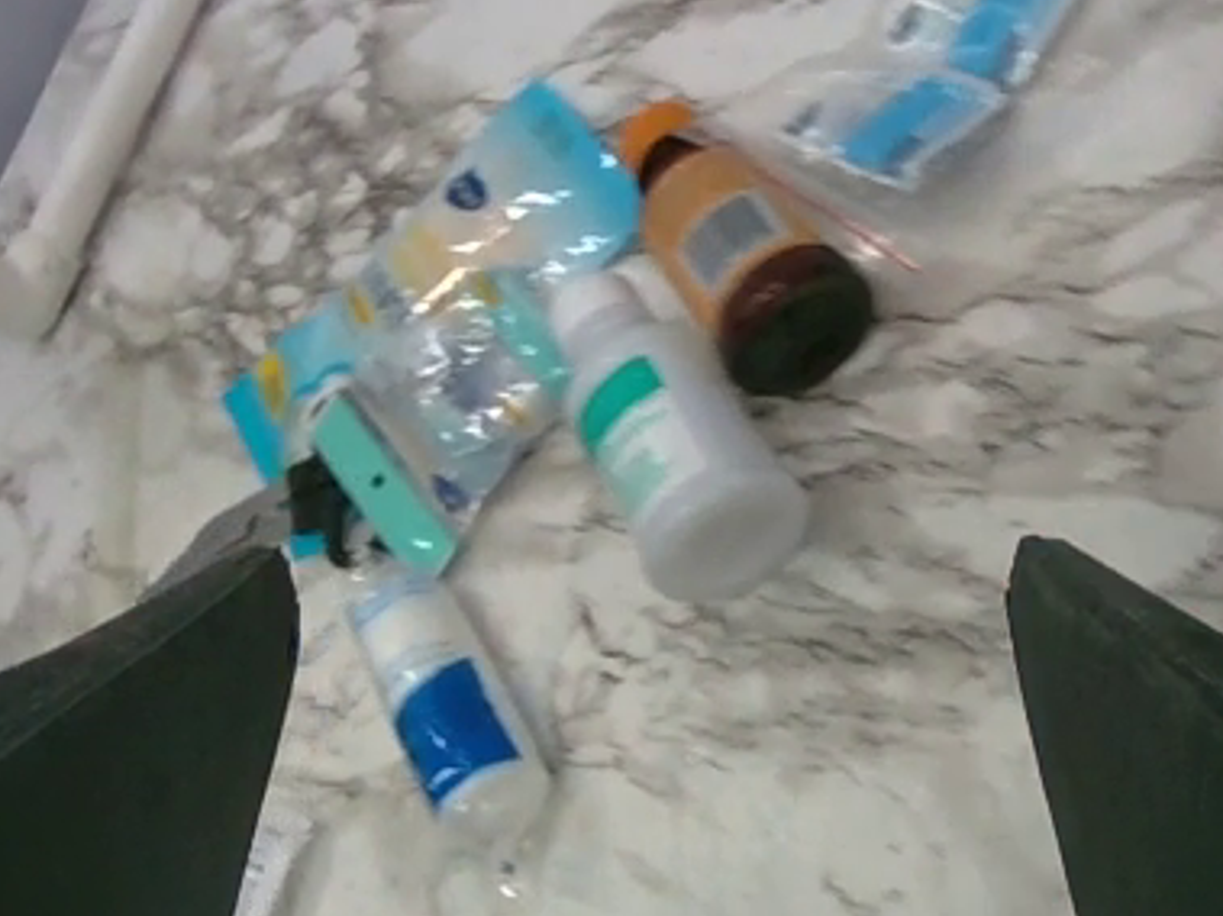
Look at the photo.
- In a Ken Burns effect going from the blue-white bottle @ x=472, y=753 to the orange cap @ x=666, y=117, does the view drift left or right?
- Right
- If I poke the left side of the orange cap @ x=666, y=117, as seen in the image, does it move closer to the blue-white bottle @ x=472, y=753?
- No
